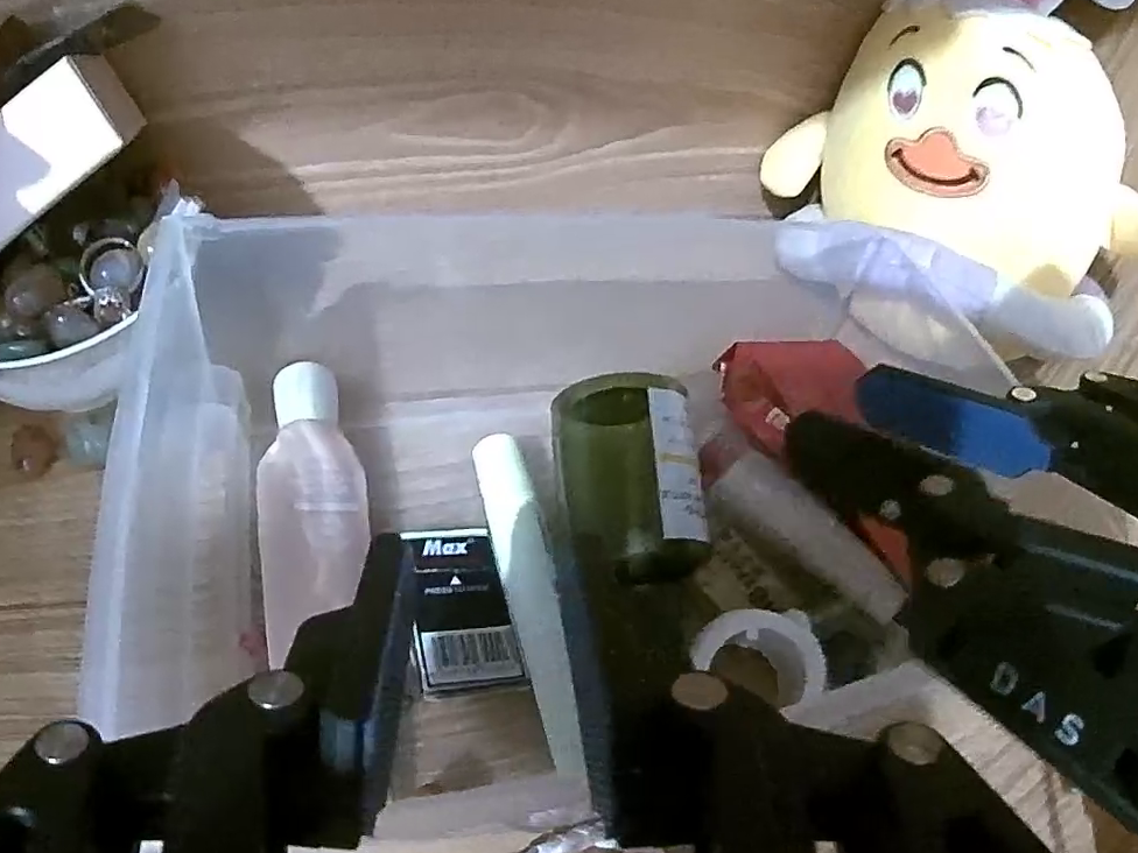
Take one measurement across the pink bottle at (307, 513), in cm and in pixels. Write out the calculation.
Actual span ≈ 3.2 cm
Opposite edges: (256, 517), (368, 509)
Apparent span = sqrt((368 - 256)^2 + (517 - 509)^2) = 112 px
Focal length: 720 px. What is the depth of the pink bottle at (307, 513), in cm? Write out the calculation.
Distance = focal length * actual span / apparent span = 720 * 3.2 / 112 = 20.6 cm
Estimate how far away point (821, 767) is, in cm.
6.7
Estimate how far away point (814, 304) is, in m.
0.268
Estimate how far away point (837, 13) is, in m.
0.300
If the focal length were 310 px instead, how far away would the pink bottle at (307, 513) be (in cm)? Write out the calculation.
Distance = focal length * actual span / apparent span = 310 * 3.2 / 112 = 8.9 cm
